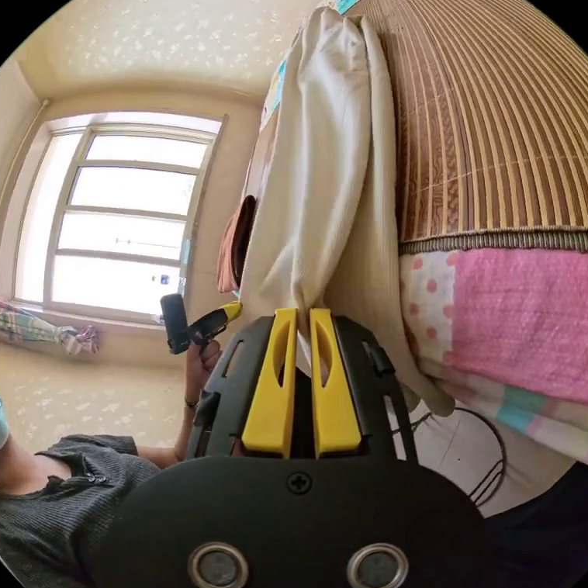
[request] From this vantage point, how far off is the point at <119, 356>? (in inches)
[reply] 50.6
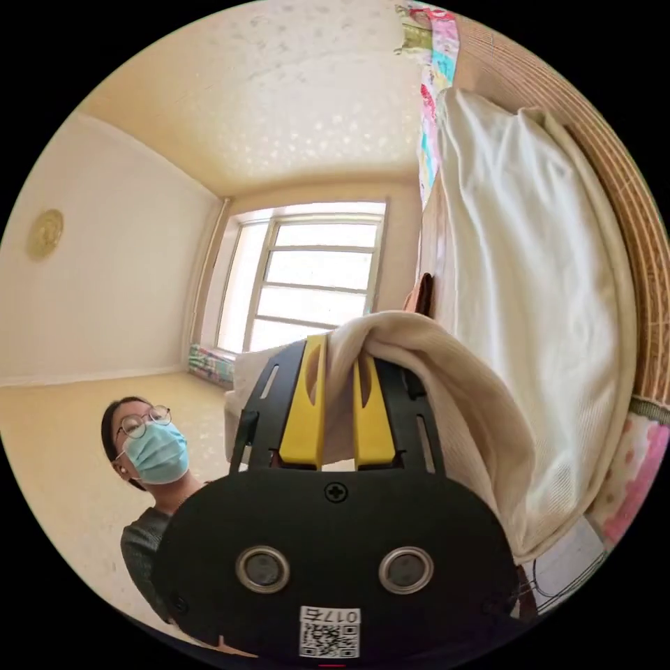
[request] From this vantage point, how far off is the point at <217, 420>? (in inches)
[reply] 52.1
